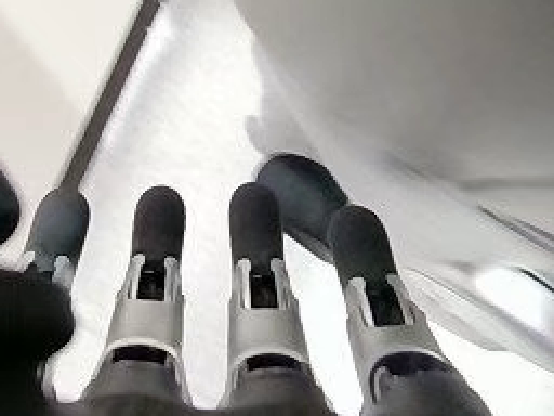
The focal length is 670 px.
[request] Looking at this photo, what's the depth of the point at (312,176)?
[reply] Estimated at 54.2 cm.
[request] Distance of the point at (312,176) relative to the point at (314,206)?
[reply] Close to 2.5 cm.
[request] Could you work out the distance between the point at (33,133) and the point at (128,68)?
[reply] Around 11.8 cm.
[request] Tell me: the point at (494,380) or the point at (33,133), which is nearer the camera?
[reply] Should be the point at (33,133).
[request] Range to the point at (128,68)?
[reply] About 53.7 cm from the camera.
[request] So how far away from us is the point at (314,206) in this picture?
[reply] Close to 53.3 cm.
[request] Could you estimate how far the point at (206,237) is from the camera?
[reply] Its depth is about 54.5 cm.
